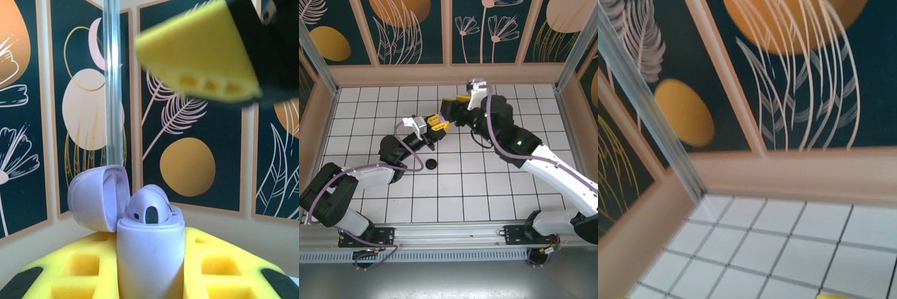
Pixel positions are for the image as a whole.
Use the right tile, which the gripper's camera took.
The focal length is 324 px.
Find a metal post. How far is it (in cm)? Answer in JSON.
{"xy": [631, 85], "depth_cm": 76.8}
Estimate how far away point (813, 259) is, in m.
0.588
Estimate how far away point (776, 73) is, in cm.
57.1
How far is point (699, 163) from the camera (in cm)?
89.0
